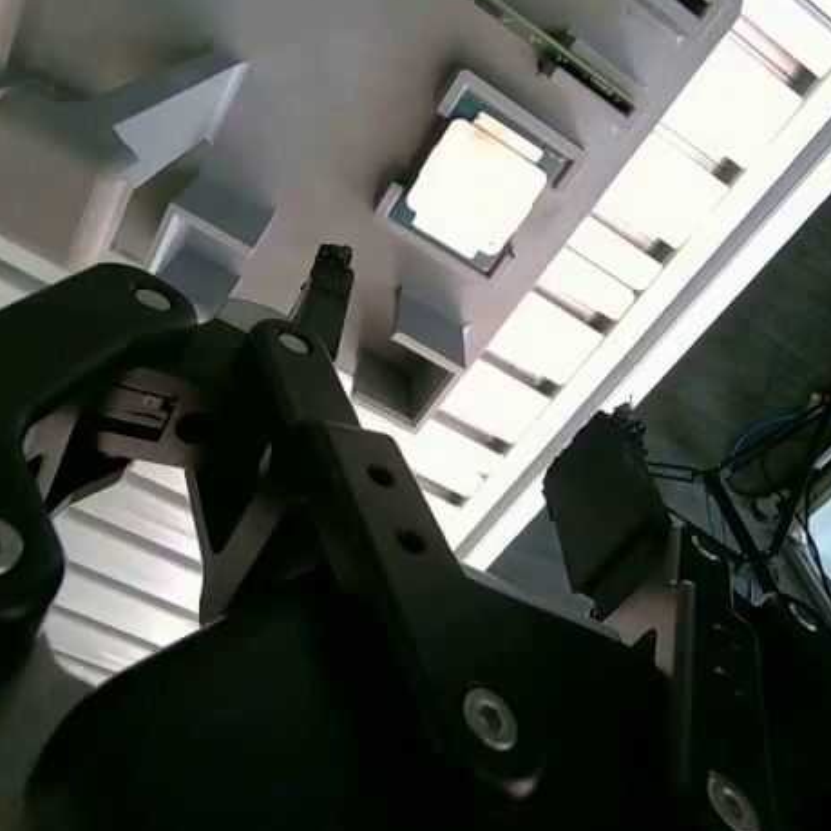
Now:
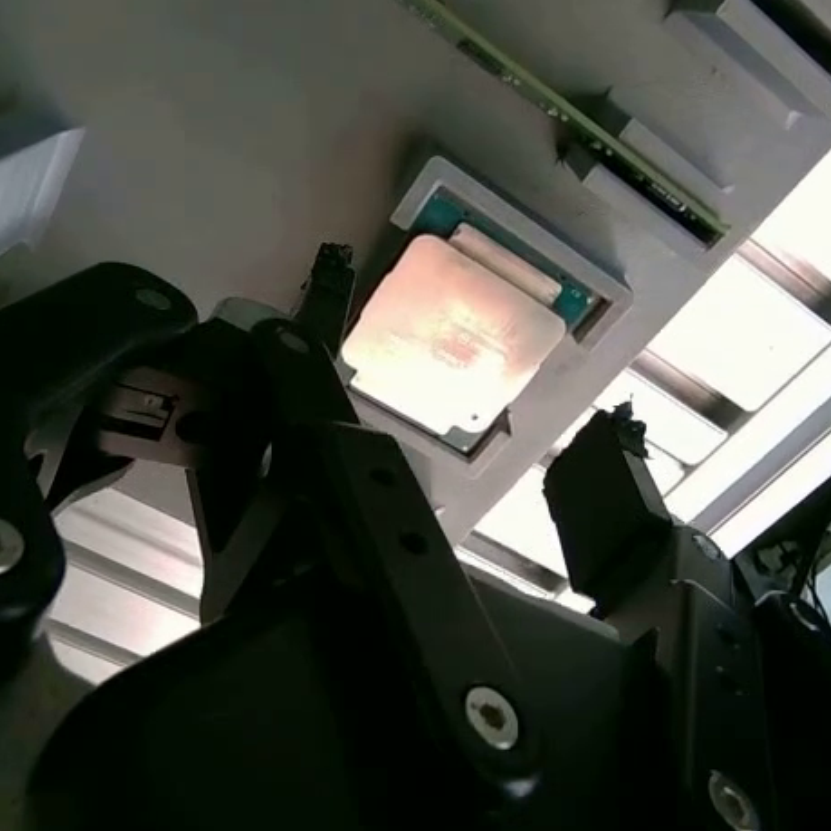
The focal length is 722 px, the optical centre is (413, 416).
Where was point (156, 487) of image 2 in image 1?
hidden
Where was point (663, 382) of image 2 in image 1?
[615, 231]
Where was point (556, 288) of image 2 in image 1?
[540, 153]
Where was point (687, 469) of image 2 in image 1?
[636, 294]
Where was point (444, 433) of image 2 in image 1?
[472, 257]
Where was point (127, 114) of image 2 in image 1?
[275, 52]
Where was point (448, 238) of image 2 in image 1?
[472, 121]
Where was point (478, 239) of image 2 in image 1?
[491, 122]
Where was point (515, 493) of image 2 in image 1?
[519, 312]
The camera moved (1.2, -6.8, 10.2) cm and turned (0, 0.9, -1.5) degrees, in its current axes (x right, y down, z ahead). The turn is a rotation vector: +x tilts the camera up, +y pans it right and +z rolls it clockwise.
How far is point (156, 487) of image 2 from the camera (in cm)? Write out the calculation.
Same point in image 1: hidden, so can't triangulate
Depth ≈ 21.6 cm
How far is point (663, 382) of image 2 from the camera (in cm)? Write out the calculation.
Same point in image 1: (615, 231)
Lens distortion: small
With the camera's turn undone = (615, 231) rotated by (0, -0.9, 1.5) degrees = (608, 237)
Shift in y = 237 - 382 = -145 px
Pixels from centre = 237 - 416 = -179 px
Depth = (focal length · move down - pixels from centre · move ahead) / shift = (722 · (-6.8) - (-179) · 10.2) / (-145) = (-4909.6 - (-1825.8)) / (-145) = -3083.8 / (-145) = 21.3 cm
